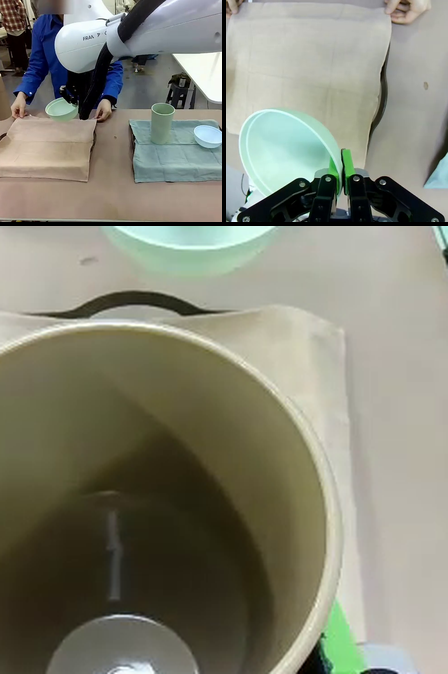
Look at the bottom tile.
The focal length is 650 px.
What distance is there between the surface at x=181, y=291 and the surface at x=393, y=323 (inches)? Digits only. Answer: 7.7
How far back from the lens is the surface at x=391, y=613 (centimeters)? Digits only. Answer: 43.6
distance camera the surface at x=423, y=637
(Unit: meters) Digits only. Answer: 0.428
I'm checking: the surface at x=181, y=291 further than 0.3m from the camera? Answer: Yes.
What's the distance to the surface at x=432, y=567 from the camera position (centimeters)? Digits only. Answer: 45.4
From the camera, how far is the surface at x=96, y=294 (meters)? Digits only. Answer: 0.573
